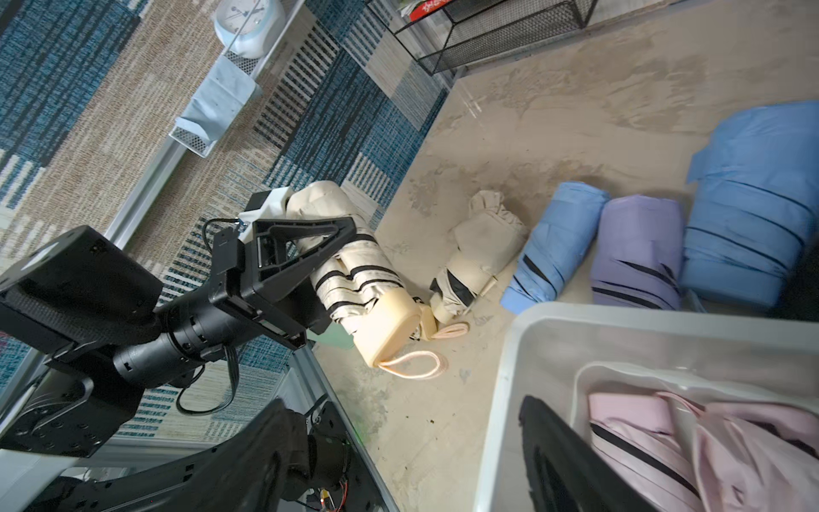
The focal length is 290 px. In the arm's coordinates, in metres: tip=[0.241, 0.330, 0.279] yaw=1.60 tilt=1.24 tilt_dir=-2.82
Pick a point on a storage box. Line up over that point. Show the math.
Storage box: at (500, 377)
Spot straight below the gripper: (604, 469)
Offset right in the image: about -0.016 m
Offset up in the image: about 0.041 m
Image right, in the arm's axes = (cos(yaw), sin(yaw)) = (cos(1.60), sin(1.60)) = (-0.029, 1.000)
Image up, in the arm's axes = (-sin(yaw), cos(yaw)) = (-1.000, -0.029)
Move = offset right * image right + offset up * image up = -0.016 * (-0.029, 1.000) + 0.041 * (-1.000, -0.029) = (-0.041, -0.017) m
Target = tip + move = (0.241, 0.330) + (-0.041, -0.017) = (0.200, 0.313) m
Distance to move = sqrt((-0.041)^2 + (-0.017)^2) = 0.044 m
Lined up already (within 0.02 m)? 0.044 >= 0.02, so no
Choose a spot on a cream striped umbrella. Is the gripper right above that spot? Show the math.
Cream striped umbrella: at (355, 283)
Spot straight below the gripper: (604, 469)
Offset right in the image: about -0.072 m
Offset up in the image: about 0.092 m
Image right, in the arm's axes = (cos(yaw), sin(yaw)) = (cos(1.60), sin(1.60)) = (-0.029, 1.000)
Image up, in the arm's axes = (-sin(yaw), cos(yaw)) = (-1.000, -0.029)
Move = offset right * image right + offset up * image up = -0.072 * (-0.029, 1.000) + 0.092 * (-1.000, -0.029) = (-0.090, -0.075) m
Target = tip + move = (0.241, 0.330) + (-0.090, -0.075) = (0.151, 0.255) m
Distance to move = sqrt((-0.090)^2 + (-0.075)^2) = 0.117 m
Lined up (within 0.02 m)? 0.117 >= 0.02, so no
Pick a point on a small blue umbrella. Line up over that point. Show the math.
Small blue umbrella: at (558, 240)
Spot straight below the gripper: (604, 469)
Offset right in the image: about 0.038 m (as if seen from straight overhead; perspective puts the point's pixel left of the landing spot)
Offset up in the image: about 0.194 m
Image right, in the arm's axes = (cos(yaw), sin(yaw)) = (cos(1.60), sin(1.60)) = (-0.029, 1.000)
Image up, in the arm's axes = (-sin(yaw), cos(yaw)) = (-1.000, -0.029)
Move = offset right * image right + offset up * image up = 0.038 * (-0.029, 1.000) + 0.194 * (-1.000, -0.029) = (-0.195, 0.032) m
Target = tip + move = (0.241, 0.330) + (-0.195, 0.032) = (0.046, 0.362) m
Distance to move = sqrt((-0.195)^2 + 0.032^2) = 0.198 m
Lined up already (within 0.02 m)? 0.198 >= 0.02, so no
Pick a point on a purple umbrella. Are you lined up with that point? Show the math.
Purple umbrella: at (638, 253)
Spot straight below the gripper: (604, 469)
Offset right in the image: about 0.094 m
Offset up in the image: about 0.146 m
Image right, in the arm's axes = (cos(yaw), sin(yaw)) = (cos(1.60), sin(1.60)) = (-0.029, 1.000)
Image up, in the arm's axes = (-sin(yaw), cos(yaw)) = (-1.000, -0.029)
Move = offset right * image right + offset up * image up = 0.094 * (-0.029, 1.000) + 0.146 * (-1.000, -0.029) = (-0.149, 0.090) m
Target = tip + move = (0.241, 0.330) + (-0.149, 0.090) = (0.092, 0.420) m
Distance to move = sqrt((-0.149)^2 + 0.090^2) = 0.174 m
Lined up (within 0.02 m)? 0.174 >= 0.02, so no
